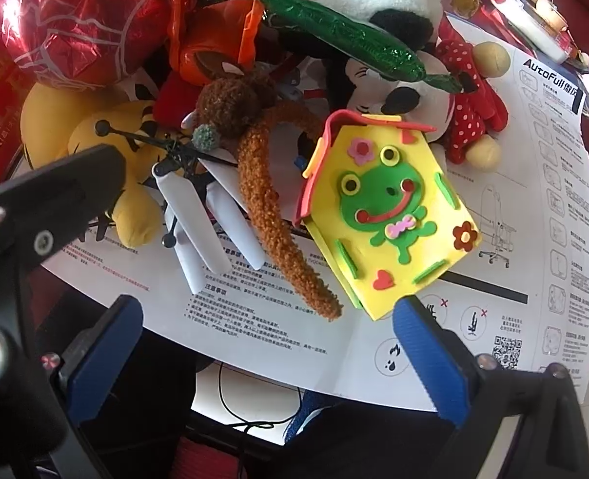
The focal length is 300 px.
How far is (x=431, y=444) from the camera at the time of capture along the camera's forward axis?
185 mm

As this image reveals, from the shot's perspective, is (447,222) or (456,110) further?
(456,110)

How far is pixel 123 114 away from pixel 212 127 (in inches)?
4.12

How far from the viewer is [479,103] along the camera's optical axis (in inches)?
7.93

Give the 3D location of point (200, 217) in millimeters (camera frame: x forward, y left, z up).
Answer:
(148, 48, 11)

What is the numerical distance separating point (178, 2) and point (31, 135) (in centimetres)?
16.0

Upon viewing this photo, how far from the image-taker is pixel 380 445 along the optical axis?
18.6 cm

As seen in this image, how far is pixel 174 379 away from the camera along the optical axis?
0.235m

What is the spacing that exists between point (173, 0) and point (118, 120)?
10.2cm

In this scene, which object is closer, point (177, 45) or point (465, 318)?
point (177, 45)

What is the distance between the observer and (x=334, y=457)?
190 mm

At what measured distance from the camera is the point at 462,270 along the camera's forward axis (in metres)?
0.229

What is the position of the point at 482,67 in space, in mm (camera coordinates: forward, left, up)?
(186, -165, 140)

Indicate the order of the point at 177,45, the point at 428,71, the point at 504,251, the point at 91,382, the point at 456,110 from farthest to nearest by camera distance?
the point at 504,251 > the point at 456,110 > the point at 428,71 > the point at 177,45 > the point at 91,382

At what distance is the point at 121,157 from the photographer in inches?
2.68

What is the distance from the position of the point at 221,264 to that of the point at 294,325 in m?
0.085

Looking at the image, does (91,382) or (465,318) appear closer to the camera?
(91,382)

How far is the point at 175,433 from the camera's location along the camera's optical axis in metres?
0.214

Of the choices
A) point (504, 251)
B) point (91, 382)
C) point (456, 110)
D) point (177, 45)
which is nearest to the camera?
point (91, 382)

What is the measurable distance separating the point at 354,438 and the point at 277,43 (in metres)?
0.313

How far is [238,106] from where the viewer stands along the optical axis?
136 mm

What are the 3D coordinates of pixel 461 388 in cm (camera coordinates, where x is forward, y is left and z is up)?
(6.5, -4.6, -4.1)
